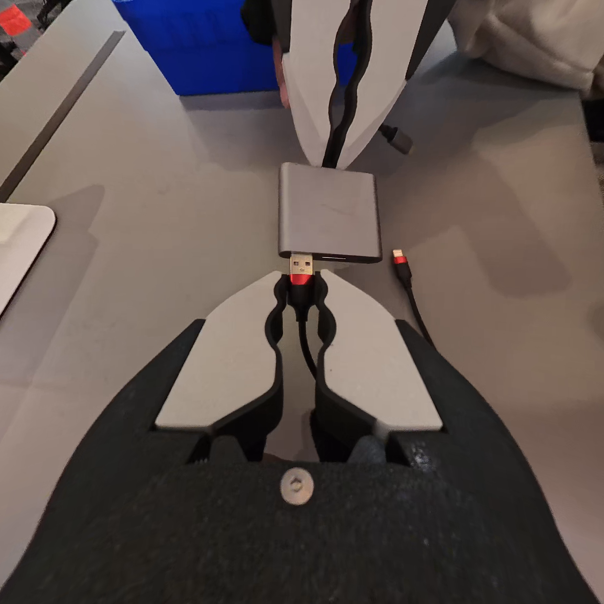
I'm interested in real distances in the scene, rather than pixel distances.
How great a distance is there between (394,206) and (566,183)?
0.433ft

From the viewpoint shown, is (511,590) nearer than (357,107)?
Yes

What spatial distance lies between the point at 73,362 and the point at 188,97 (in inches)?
12.75

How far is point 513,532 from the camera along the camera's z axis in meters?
0.048

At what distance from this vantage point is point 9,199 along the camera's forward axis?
316 mm

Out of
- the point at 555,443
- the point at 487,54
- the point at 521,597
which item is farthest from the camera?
the point at 487,54

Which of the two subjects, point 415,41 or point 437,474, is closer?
point 437,474

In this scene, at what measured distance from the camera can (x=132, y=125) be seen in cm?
33.1

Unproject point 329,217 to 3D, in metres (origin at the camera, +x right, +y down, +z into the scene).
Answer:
(0.014, -0.045, 0.146)

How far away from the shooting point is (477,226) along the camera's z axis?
21.6cm

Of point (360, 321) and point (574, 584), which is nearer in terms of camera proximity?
point (574, 584)

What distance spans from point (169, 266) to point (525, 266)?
11.19 inches

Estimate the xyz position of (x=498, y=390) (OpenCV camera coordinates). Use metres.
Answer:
(0.123, 0.055, 0.175)

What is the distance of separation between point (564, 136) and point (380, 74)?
21.1cm

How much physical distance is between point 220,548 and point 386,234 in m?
0.221

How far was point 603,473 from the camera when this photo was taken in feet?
0.504

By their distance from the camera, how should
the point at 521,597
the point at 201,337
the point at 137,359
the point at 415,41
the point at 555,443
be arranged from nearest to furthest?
the point at 521,597 → the point at 201,337 → the point at 415,41 → the point at 555,443 → the point at 137,359

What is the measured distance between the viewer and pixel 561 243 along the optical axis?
201mm

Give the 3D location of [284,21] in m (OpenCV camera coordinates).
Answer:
(-0.008, -0.125, 0.119)

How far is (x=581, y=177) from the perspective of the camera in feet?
0.711

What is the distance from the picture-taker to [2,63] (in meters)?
2.029

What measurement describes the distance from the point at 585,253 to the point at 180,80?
1.392 ft

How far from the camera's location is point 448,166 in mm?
240
